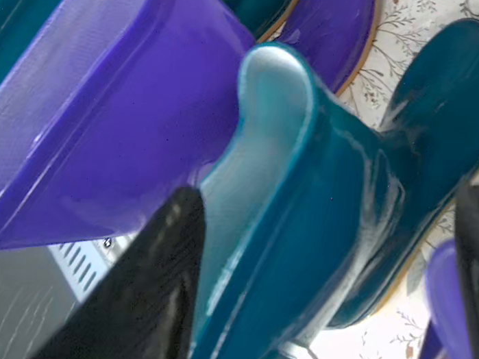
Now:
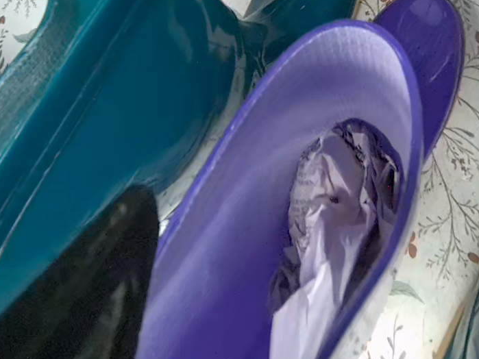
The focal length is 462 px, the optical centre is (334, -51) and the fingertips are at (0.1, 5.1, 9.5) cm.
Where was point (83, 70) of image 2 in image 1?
out of view
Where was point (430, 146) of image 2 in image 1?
[340, 80]
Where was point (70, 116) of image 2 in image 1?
out of view
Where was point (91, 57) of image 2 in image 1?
out of view
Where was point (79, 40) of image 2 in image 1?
out of view
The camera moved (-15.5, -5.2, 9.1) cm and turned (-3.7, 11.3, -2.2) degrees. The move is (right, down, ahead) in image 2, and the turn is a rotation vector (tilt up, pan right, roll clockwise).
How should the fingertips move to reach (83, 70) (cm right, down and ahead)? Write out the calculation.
Match in image 1: out of view, so can't triangulate
Depth ~ 15.0 cm
Right of the camera ~ -8.1 cm
Down from the camera ~ 3.7 cm
From the fingertips = (right, down, depth) - fingertips = (-8.1, 3.7, 15.0) - (0.1, 5.1, 9.5) = (-8.2, -1.4, 5.5) cm
Between the fingers? no
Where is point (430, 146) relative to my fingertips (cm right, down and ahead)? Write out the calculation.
Match in image 1: (340, 80)
Lens distortion: small
Corrected for the turn = (340, 80) rotated by (3.7, -11.3, 2.2) degrees = (244, 49)
Shift in x = 244 - 430 = -186 px
Pixels from centre = 244 - 334 = -90 px
Depth = (focal length * move right - pixels from centre * move ahead) / shift = (462 * (-15.5) - (-90) * 9.1) / (-186) = (-7161 - (-819)) / (-186) = -6342 / (-186) = 34.1 cm
Right of the camera ~ 7.1 cm
Down from the camera ~ 13.6 cm
From the fingertips = (right, down, depth) - fingertips = (7.1, 13.6, 34.1) - (0.1, 5.1, 9.5) = (7.0, 8.5, 24.6) cm
Between the fingers? no
